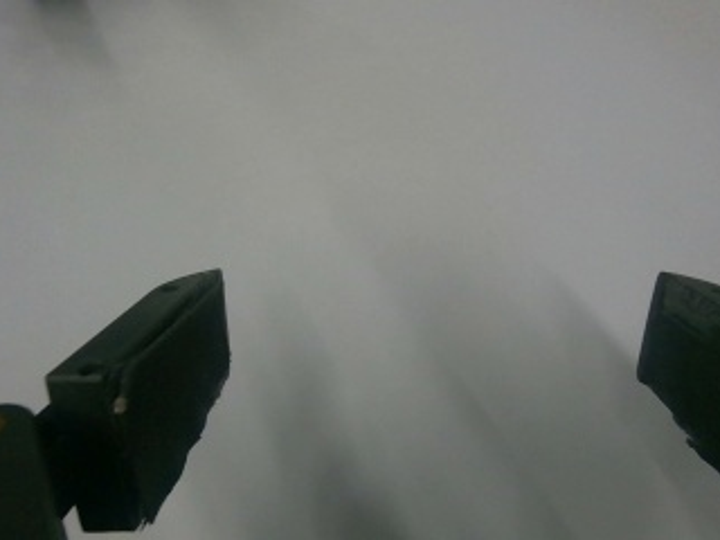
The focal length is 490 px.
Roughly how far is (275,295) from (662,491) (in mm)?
121

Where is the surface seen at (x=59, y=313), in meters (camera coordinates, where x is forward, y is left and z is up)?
(0.156, 0.093, -0.014)

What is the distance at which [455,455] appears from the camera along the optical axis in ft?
0.424

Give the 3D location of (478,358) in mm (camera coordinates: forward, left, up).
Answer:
(144, -35, -26)

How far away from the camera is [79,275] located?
0.537 feet

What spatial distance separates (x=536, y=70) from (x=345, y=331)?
0.498 feet

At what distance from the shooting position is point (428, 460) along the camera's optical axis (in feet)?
0.424

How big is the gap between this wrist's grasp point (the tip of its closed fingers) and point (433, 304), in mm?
43

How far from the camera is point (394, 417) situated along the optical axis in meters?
0.135

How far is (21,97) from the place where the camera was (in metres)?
0.213

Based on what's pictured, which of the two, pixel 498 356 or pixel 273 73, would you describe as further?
pixel 273 73

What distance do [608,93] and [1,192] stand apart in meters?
0.245

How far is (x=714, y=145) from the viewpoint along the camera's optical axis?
18.8cm

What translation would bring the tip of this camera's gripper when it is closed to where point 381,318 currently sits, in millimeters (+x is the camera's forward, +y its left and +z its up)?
(40, 8, -9)

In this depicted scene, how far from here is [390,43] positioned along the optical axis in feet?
0.748

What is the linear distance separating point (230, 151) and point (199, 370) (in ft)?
0.423

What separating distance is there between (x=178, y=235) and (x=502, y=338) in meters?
0.113

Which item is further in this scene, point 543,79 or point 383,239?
point 543,79

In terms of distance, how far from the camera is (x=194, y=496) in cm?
12.7

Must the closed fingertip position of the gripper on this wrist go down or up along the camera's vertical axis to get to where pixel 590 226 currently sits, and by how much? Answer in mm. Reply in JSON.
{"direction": "up", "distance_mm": 22}

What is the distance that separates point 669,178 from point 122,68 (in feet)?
0.768

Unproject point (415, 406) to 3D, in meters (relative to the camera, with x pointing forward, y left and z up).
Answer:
(0.137, -0.016, -0.038)

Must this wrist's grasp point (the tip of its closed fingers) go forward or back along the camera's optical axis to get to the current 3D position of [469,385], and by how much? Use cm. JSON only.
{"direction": "forward", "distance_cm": 2.7}

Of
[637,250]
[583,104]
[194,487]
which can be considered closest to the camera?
[194,487]

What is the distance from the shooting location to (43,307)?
157mm

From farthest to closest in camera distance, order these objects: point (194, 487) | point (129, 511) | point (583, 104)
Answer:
point (583, 104) → point (194, 487) → point (129, 511)
